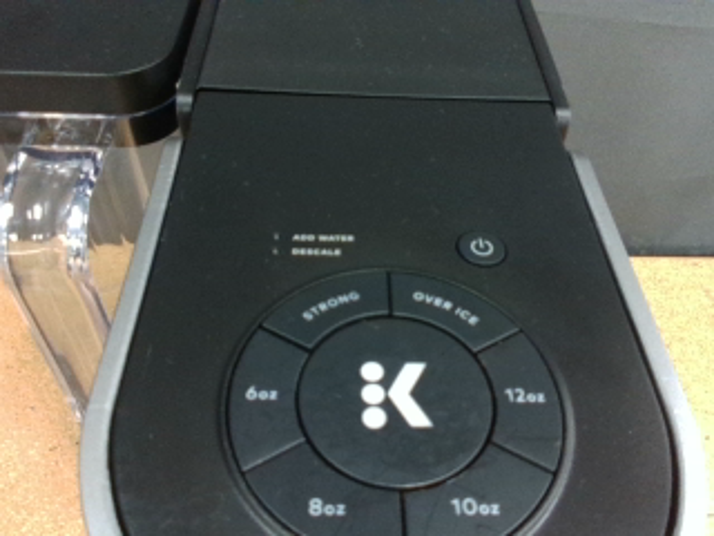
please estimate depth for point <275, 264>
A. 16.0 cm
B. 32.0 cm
A. 16.0 cm
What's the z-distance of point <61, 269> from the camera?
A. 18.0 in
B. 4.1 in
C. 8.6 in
C. 8.6 in
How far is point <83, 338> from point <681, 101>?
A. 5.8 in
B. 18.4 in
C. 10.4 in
B. 18.4 in
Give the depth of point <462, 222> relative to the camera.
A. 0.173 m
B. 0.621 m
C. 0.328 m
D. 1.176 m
A. 0.173 m
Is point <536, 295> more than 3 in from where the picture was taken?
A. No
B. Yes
B. Yes
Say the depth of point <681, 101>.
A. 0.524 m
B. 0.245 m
A. 0.524 m
